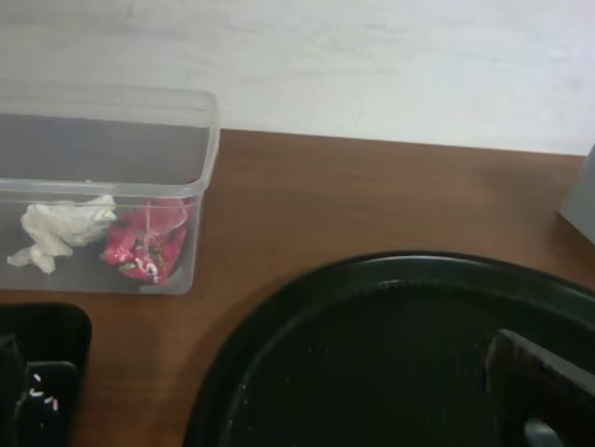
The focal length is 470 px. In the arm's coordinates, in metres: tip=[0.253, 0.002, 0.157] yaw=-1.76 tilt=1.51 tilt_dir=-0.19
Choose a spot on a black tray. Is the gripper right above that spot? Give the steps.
Black tray: pixel (348, 373)
Going straight down, the gripper lands: below the image
Error right in the image: about 0.071 m
Error up in the image: about 0.137 m
Image right, in the arm's axes = (cos(yaw), sin(yaw)) = (cos(-1.76), sin(-1.76)) = (-0.188, -0.982)
Image up, in the arm's axes = (-sin(yaw), cos(yaw)) = (0.982, -0.188)
Move = error right * image right + error up * image up = 0.071 * (-0.188, -0.982) + 0.137 * (0.982, -0.188) = (0.121, -0.095) m
Goal = tip + move = (0.253, 0.002) + (0.121, -0.095) = (0.374, -0.093) m
Length of the move = sqrt(0.121^2 + (-0.095)^2) = 0.154 m
Lined up (within 0.02 m)? 0.154 >= 0.02, so no
